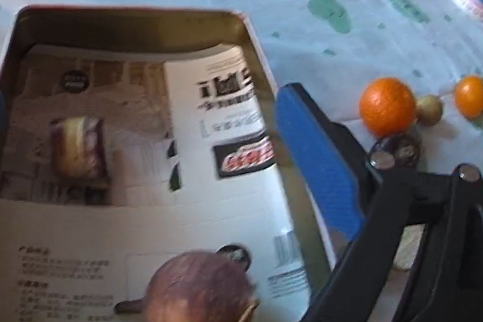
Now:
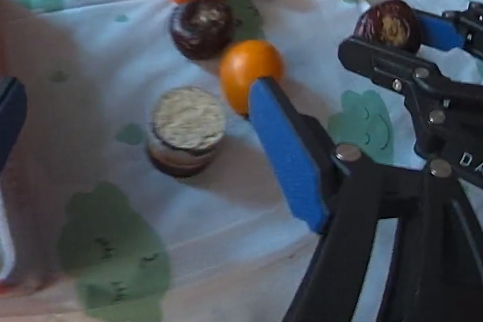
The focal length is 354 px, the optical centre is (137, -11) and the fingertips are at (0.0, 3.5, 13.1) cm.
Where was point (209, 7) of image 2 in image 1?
[407, 143]
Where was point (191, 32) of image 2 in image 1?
[394, 166]
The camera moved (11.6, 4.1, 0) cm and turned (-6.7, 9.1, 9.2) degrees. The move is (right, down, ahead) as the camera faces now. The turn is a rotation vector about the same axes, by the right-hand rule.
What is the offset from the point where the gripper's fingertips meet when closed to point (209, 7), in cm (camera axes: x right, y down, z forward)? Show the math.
In image 1: (407, 143)
Lens distortion: too large to triangulate
Depth by eye ≈ 19.8 cm
Right of the camera = (x − centre x) × depth / focal length = (209 − 137) × 19.8 / 354 = 4.0 cm
Down from the camera = (y − centre y) × depth / focal length = (7 − (-11)) × 19.8 / 354 = 1.0 cm
From the fingertips = (right, down, depth) − fingertips = (4.0, 1.0, 19.8) − (0.0, 3.5, 13.1) = (4.0, -2.5, 6.7) cm
Would closing now pinch that exact spot? no
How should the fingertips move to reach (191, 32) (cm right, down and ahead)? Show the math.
In image 1: (394, 166)
Lens distortion: too large to triangulate
Depth by eye ≈ 18.9 cm
Right of the camera = (x − centre x) × depth / focal length = (191 − 137) × 18.9 / 354 = 2.9 cm
Down from the camera = (y − centre y) × depth / focal length = (32 − (-11)) × 18.9 / 354 = 2.3 cm
From the fingertips = (right, down, depth) − fingertips = (2.9, 2.3, 18.9) − (0.0, 3.5, 13.1) = (2.9, -1.2, 5.8) cm
Would closing now pinch that exact spot? no
